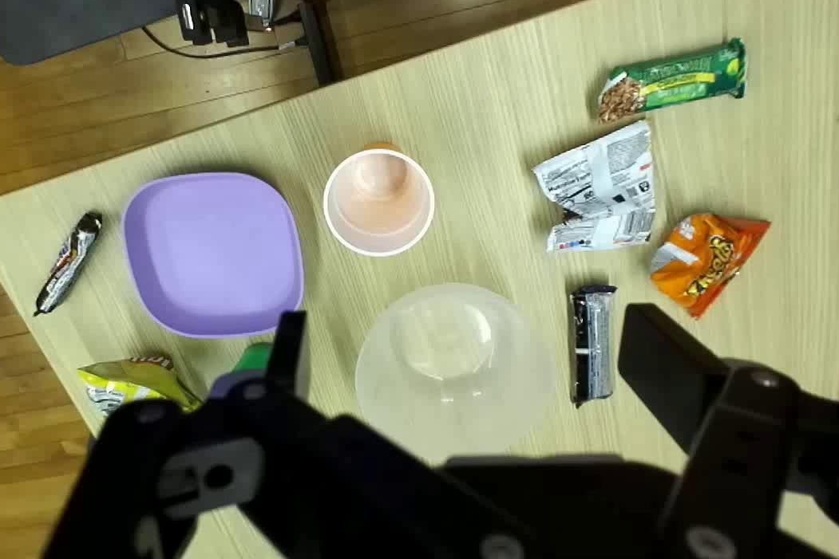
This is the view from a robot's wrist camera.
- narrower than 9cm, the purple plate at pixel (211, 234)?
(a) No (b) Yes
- a
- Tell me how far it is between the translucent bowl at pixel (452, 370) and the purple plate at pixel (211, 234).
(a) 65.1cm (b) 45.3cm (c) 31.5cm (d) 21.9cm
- c
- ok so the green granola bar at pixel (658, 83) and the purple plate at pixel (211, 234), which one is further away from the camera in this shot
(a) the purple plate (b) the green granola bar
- a
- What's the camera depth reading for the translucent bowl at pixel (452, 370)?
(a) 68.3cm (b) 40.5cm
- a
